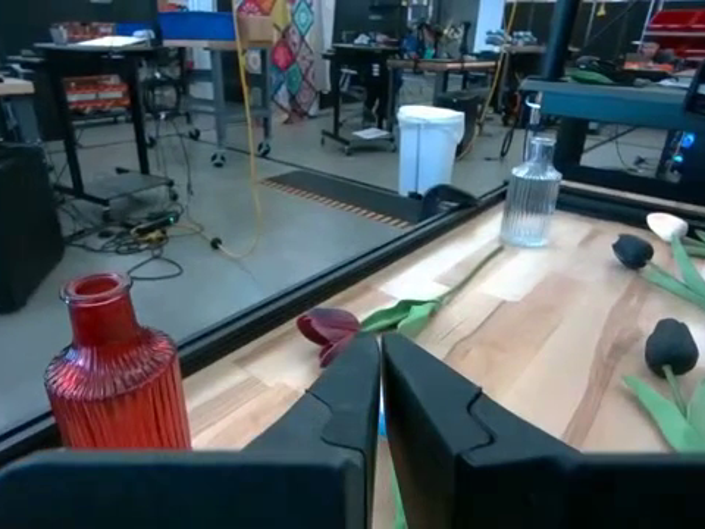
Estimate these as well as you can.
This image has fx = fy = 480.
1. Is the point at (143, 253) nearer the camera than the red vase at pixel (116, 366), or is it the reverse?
The red vase at pixel (116, 366).
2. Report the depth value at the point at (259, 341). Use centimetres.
38.5 centimeters.
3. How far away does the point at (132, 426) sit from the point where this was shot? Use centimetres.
20.2 centimeters.
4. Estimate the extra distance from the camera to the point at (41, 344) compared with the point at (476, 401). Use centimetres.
165.0 centimeters.
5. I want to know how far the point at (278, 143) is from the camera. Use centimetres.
484.7 centimeters.
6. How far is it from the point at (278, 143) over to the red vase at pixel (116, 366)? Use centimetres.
486.6 centimeters.
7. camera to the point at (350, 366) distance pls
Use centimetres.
8.5 centimeters.
